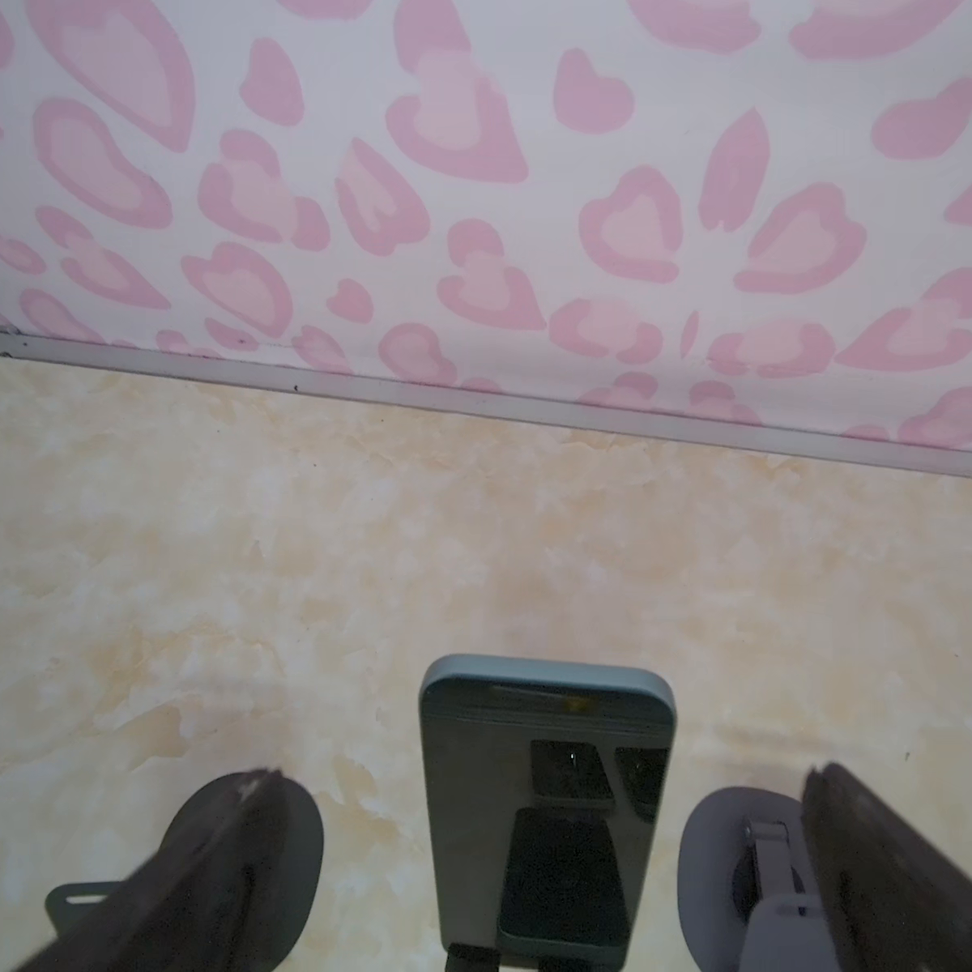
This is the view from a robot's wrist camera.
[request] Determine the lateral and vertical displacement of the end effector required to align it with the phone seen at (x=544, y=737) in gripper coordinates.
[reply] To line the gripper up with the phone seen at (x=544, y=737) in its own frame, it should move 0.2 centimeters right and 3.8 centimeters down.
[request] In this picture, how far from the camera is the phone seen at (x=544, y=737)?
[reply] The photo places the phone seen at (x=544, y=737) at a depth of 15.1 centimeters.
